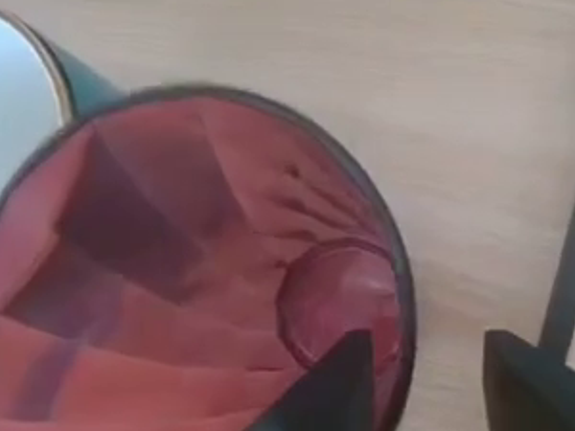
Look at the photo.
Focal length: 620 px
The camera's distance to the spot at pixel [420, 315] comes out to 24.8 cm.
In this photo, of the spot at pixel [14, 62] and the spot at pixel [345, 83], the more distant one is the spot at pixel [345, 83].
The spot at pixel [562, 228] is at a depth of 23.2 cm.
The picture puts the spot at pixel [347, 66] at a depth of 27.0 cm.
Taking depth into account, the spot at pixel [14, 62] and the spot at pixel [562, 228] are 19.3 cm apart.
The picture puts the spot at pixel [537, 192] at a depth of 23.7 cm.
